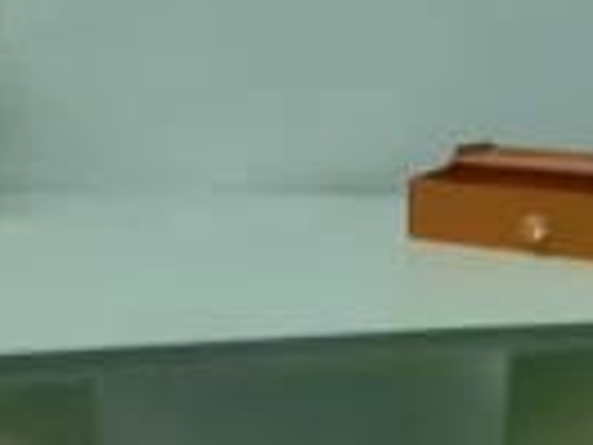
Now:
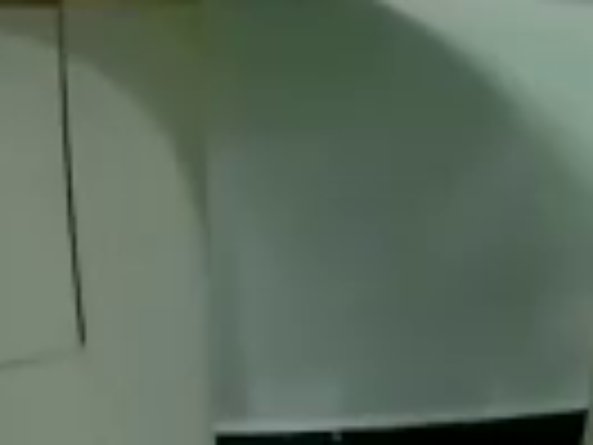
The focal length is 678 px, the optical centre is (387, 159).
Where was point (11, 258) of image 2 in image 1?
out of view
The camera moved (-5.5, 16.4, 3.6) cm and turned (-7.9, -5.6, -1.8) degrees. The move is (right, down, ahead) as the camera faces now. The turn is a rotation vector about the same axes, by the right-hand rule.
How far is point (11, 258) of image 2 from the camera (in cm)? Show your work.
Same point in image 1: out of view, so can't triangulate
Depth by eye ≈ 38.2 cm
